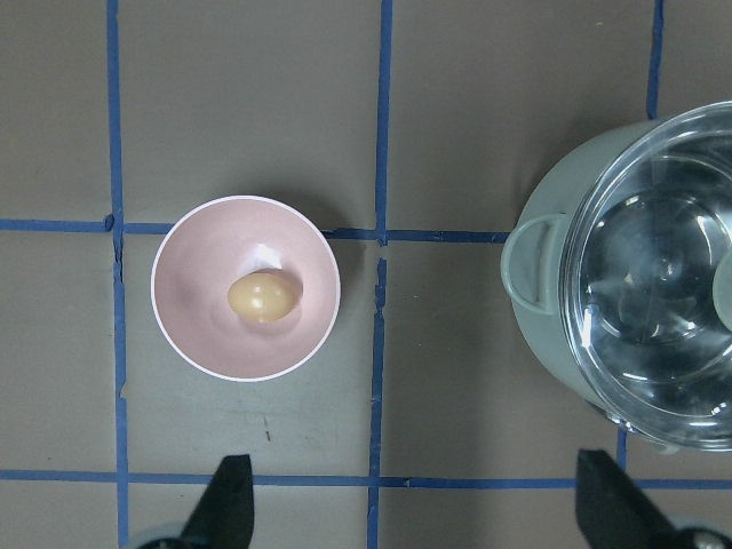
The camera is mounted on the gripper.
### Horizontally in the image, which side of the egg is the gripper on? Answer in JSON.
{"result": "right"}

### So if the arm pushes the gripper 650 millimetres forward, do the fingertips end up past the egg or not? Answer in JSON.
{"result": true}

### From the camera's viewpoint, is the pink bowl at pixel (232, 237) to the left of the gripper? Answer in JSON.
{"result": true}

